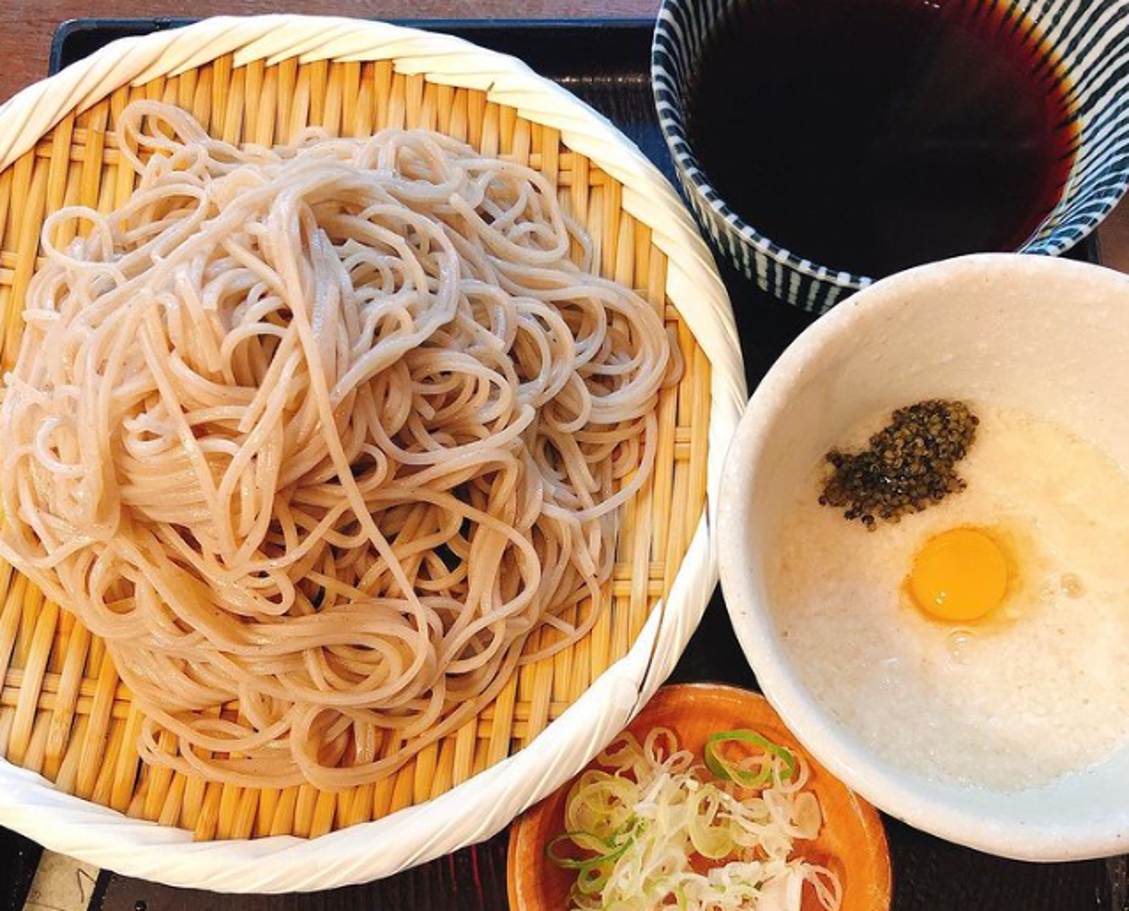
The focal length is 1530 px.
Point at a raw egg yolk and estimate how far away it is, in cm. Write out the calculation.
Location: (958, 576)
Edge pixels: (910, 595), (1004, 557)
Size in pixels = sqrt((1004 - 910)^2 + (595 - 557)^2) = 101 px
Real size: about 2.5 cm
Distance from the camera = focal length * real size / size in pixels = 1530 * 2.5 / 101 = 37.9 cm
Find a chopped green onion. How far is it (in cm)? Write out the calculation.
Location: (741, 772)
Edge pixels: (704, 751), (794, 767)
Size in pixels = sqrt((794 - 704)^2 + (767 - 751)^2) = 91 px
Real size: about 2.5 cm
Distance from the camera = focal length * real size / size in pixels = 1530 * 2.5 / 91 = 42.0 cm
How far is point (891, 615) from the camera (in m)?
0.380
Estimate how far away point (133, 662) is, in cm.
39.5
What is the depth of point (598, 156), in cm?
42.5
